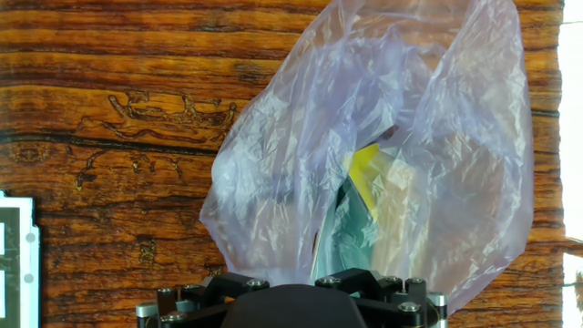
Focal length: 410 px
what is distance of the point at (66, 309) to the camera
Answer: The point at (66, 309) has a depth from the camera of 44.0 centimeters.
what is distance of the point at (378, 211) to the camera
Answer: The point at (378, 211) has a depth from the camera of 33.3 centimeters.
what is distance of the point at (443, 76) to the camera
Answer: The point at (443, 76) has a depth from the camera of 34.9 centimeters.
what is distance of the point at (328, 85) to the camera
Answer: The point at (328, 85) has a depth from the camera of 35.1 centimeters.
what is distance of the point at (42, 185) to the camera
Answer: The point at (42, 185) has a depth from the camera of 43.8 centimeters.
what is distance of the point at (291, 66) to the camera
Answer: The point at (291, 66) has a depth from the camera of 35.9 centimeters.
